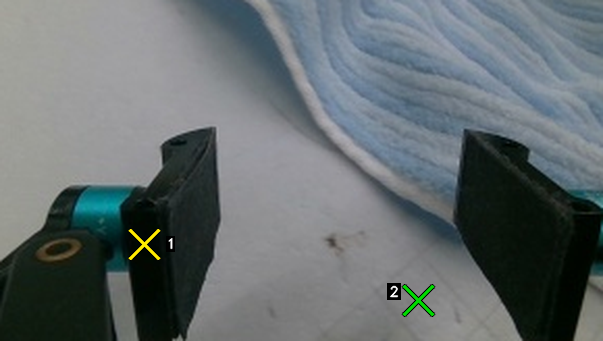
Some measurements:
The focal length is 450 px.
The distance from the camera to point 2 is 0.129m.
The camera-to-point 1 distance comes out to 0.068m.
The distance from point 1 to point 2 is 0.086m.
